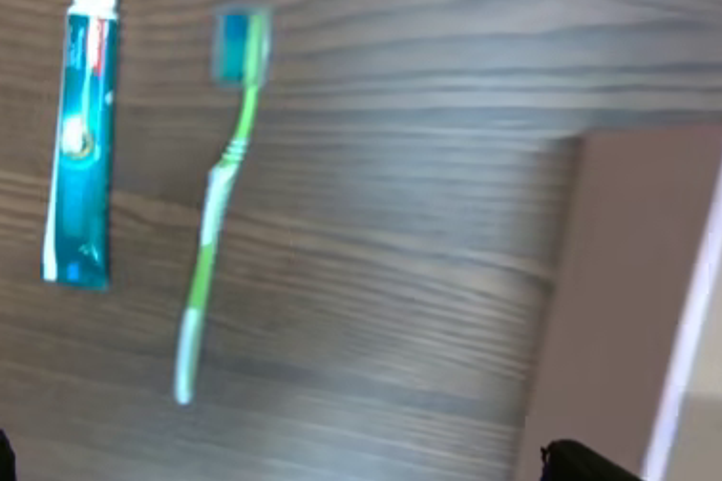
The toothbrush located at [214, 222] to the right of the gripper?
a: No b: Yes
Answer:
a
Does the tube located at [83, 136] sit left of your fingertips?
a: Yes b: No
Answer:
a
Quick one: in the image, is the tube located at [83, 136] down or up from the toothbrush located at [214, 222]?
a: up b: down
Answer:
a
